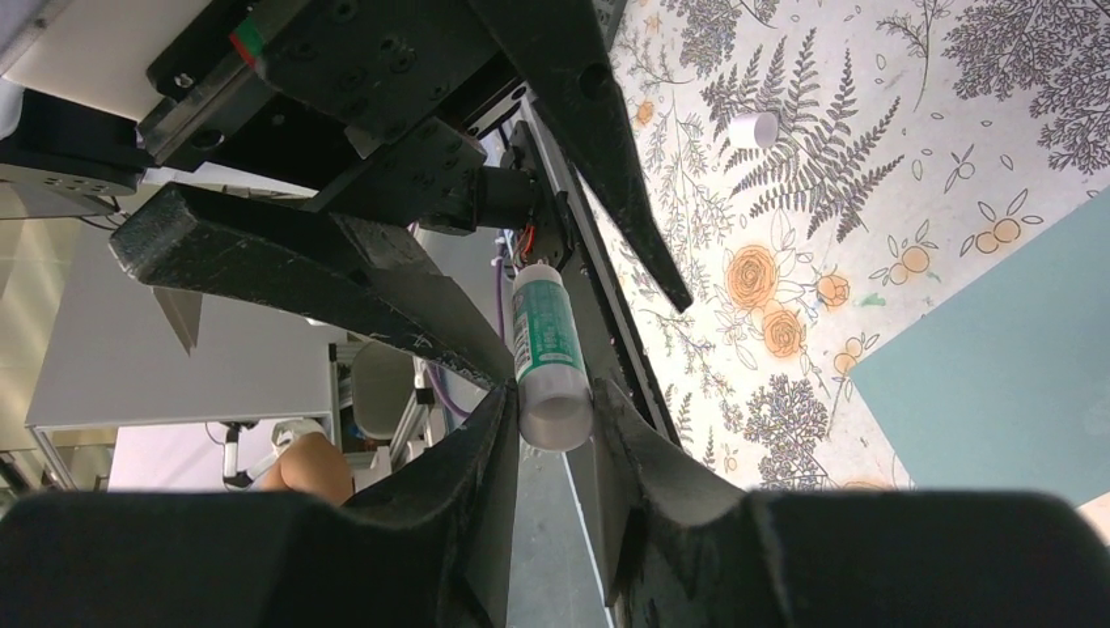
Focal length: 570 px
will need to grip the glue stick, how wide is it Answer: about 18 mm
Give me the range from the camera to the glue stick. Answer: about 138 mm
